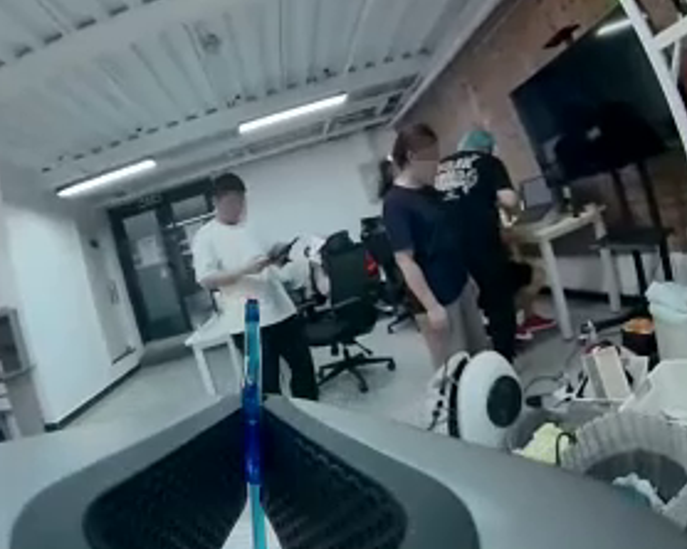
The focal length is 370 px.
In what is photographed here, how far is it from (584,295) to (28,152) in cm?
536.1

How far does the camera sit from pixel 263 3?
2230 mm

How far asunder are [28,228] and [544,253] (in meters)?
4.748

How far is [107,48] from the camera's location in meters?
1.768

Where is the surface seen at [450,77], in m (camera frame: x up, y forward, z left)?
(2.050, 3.706, -1.219)

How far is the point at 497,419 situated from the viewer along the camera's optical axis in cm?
127.2

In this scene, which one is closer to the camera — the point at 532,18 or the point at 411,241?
the point at 411,241

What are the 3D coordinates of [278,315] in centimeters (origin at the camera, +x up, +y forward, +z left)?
(-23.2, 207.4, 35.9)

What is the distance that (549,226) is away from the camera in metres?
2.414

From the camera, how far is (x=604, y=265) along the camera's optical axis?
247.4 cm

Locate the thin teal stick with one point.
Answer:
(255, 463)

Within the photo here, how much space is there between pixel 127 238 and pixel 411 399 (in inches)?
167.37

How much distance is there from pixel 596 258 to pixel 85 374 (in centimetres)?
512.9

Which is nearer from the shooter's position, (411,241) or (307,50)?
(411,241)

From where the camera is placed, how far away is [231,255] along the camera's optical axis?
1901 millimetres

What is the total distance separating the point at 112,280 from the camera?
14.788ft

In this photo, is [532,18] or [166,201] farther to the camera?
[166,201]

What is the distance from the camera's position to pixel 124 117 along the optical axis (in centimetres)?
309.3
